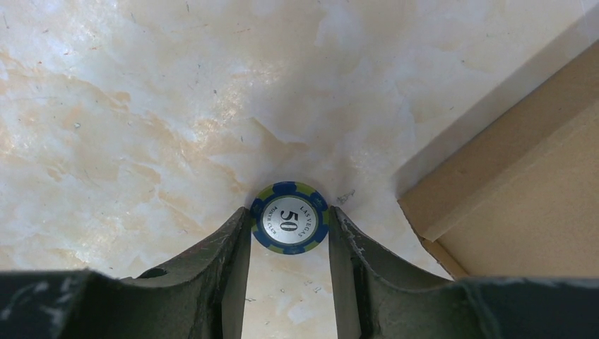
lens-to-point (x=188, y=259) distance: 8.4cm
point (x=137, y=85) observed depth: 12.9cm
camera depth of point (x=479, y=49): 12.4cm
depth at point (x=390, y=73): 12.7cm
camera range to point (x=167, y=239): 15.7cm
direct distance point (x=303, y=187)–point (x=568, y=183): 12.8cm
